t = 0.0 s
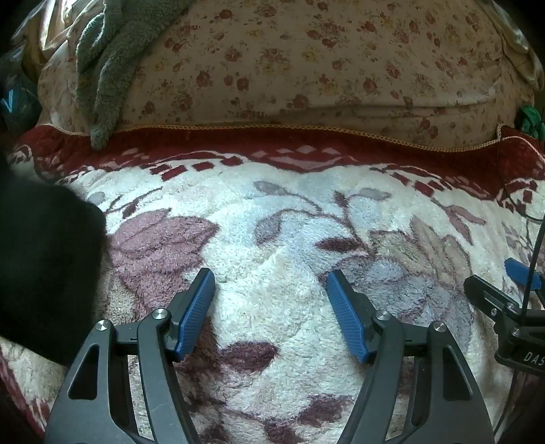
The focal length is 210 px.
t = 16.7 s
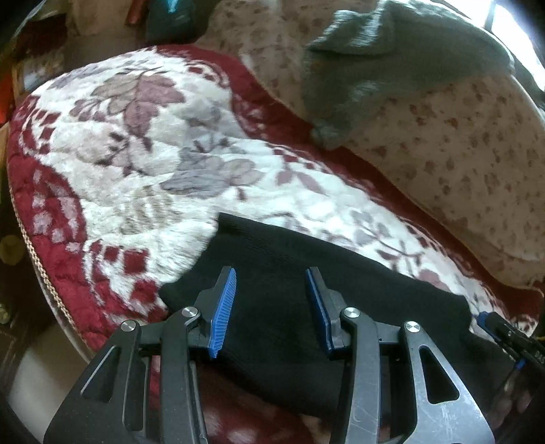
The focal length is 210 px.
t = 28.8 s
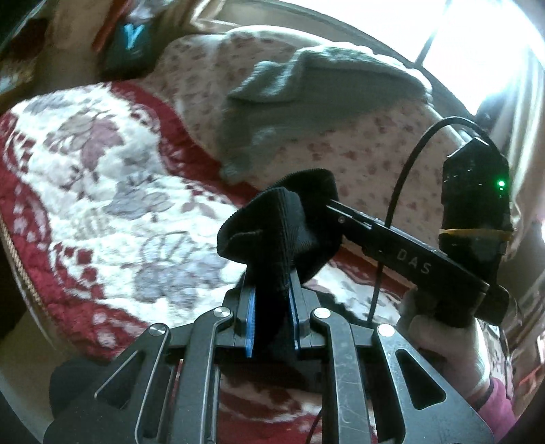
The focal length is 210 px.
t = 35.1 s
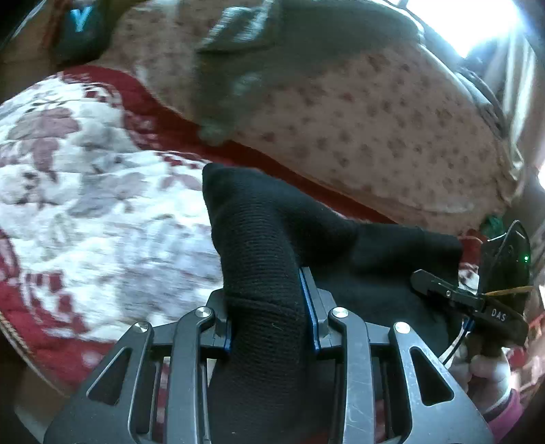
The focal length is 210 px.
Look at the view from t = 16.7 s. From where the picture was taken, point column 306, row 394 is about 8.8 centimetres away.
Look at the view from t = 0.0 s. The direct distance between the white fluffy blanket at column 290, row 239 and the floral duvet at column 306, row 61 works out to 28.5 centimetres.
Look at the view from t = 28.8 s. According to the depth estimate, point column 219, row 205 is 42.8 centimetres from the camera.
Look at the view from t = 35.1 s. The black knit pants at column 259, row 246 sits 9.1 centimetres from the camera.
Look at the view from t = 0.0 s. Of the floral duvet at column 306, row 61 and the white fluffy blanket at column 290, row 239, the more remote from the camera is the floral duvet.
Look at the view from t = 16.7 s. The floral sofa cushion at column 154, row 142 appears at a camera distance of 24.1 centimetres.
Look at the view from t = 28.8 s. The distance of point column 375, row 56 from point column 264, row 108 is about 39.6 centimetres.
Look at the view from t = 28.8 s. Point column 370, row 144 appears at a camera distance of 53.0 centimetres.
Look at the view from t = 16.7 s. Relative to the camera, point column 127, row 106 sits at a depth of 20.6 centimetres.
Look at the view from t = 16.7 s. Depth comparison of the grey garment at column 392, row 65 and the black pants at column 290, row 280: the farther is the grey garment.
